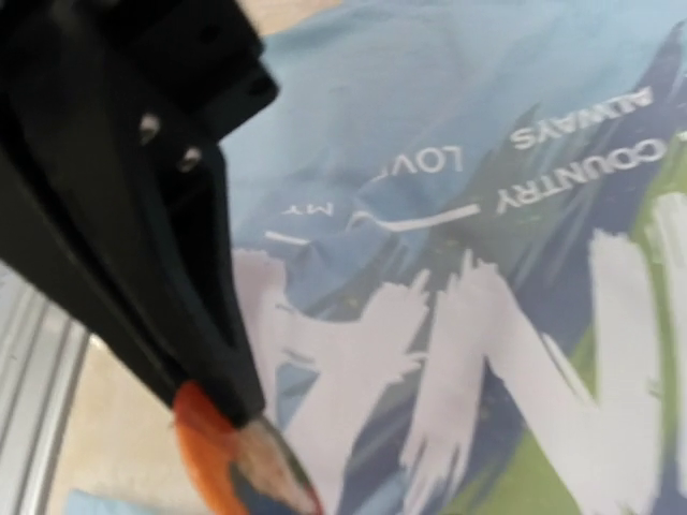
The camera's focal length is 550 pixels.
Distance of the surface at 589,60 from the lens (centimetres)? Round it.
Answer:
25 centimetres or so.
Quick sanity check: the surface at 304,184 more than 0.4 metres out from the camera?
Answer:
No
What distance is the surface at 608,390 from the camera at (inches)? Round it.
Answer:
It's roughly 6 inches from the lens.
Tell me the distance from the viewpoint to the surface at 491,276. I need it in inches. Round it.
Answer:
Maybe 8 inches.
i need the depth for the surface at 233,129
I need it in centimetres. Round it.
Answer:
Approximately 14 centimetres.
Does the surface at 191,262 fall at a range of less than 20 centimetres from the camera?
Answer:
Yes
